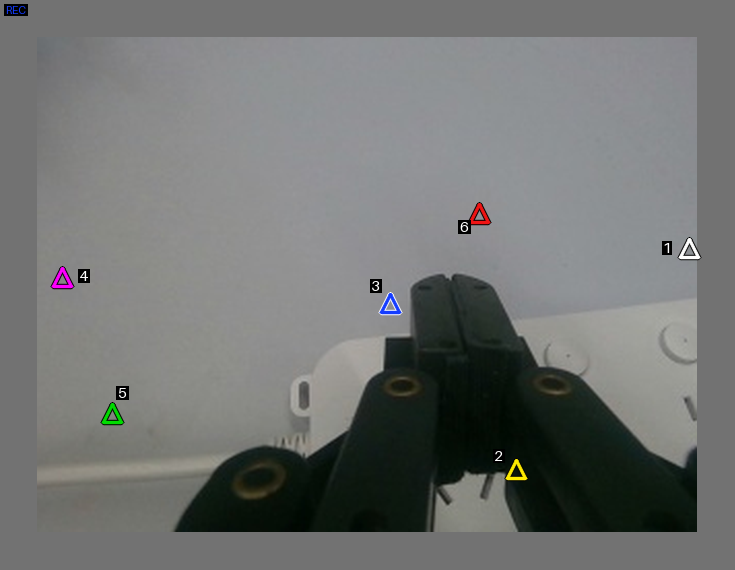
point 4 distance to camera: 8.6 inches
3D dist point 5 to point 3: 4.7 inches
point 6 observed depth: 8.7 inches
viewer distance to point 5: 7.3 inches
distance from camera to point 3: 7.8 inches
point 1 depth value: 7.9 inches
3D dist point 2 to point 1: 7.4 inches
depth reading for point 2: 2.8 inches
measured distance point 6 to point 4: 7.9 inches
